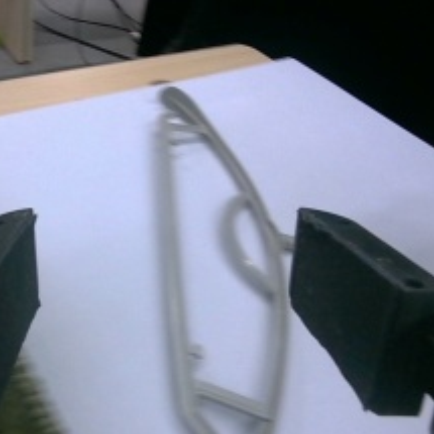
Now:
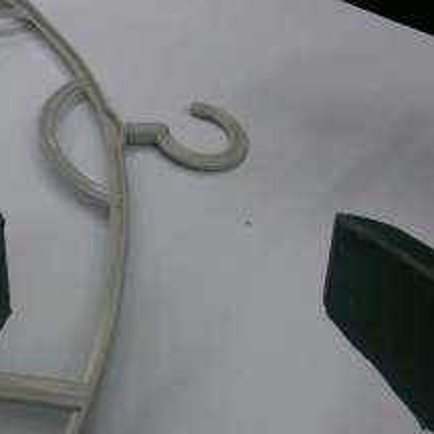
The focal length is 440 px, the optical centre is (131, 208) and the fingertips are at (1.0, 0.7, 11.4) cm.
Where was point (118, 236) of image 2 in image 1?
[279, 312]
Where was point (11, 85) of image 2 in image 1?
[197, 186]
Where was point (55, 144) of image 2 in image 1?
[234, 238]
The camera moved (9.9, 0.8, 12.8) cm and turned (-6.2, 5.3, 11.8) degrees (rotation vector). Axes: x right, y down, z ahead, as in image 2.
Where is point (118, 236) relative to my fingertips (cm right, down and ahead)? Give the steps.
In image 1: (279, 312)
Lens distortion: small
Without the rotation = (279, 312) rotated by (6.2, -5.3, -11.8) degrees = (246, 234)
Shift in x = 246 - 118 = 128 px
Pixels from centre = 246 - 131 = 115 px
Depth = (focal length * move right - pixels from centre * move ahead) / shift = (440 * 9.9 - 115 * 12.8) / 128 = (4356 - 1472) / 128 = 2884 / 128 = 22.5 cm
Right of the camera = (x - centre x) * depth / focal length = (118 - 131) * 22.5 / 440 = -0.7 cm
Down from the camera = (y - centre y) * depth / focal length = (236 - 208) * 22.5 / 440 = 1.4 cm
From the fingertips = (right, down, depth) - fingertips = (-0.7, 1.4, 22.5) - (1.0, 0.7, 11.4) = (-1.7, 0.7, 11.1) cm
Would the fingertips close on that exact spot? no
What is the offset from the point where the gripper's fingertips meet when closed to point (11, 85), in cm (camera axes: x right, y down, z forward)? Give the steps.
In image 1: (197, 186)
Lens distortion: small
Without the rotation = (197, 186) rotated by (6.2, -5.3, -11.8) degrees = (146, 130)
Shift in x = 146 - 11 = 135 px
Pixels from centre = 146 - 131 = 15 px
Depth = (focal length * move right - pixels from centre * move ahead) / shift = (440 * 9.9 - 15 * 12.8) / 135 = (4356 - 192) / 135 = 4164 / 135 = 30.8 cm
Right of the camera = (x - centre x) * depth / focal length = (11 - 131) * 30.8 / 440 = -8.4 cm
Down from the camera = (y - centre y) * depth / focal length = (85 - 208) * 30.8 / 440 = -8.6 cm
From the fingertips = (right, down, depth) - fingertips = (-8.4, -8.6, 30.8) - (1.0, 0.7, 11.4) = (-9.4, -9.3, 19.4) cm
Would the fingertips close on that exact spot? no
